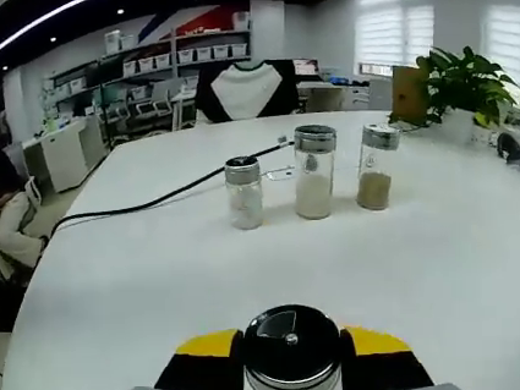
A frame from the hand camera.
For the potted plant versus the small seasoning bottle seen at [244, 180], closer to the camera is the small seasoning bottle.
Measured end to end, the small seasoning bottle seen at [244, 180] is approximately 96mm.
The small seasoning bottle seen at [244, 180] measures 40mm across.
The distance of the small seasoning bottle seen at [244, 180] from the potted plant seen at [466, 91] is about 815mm.
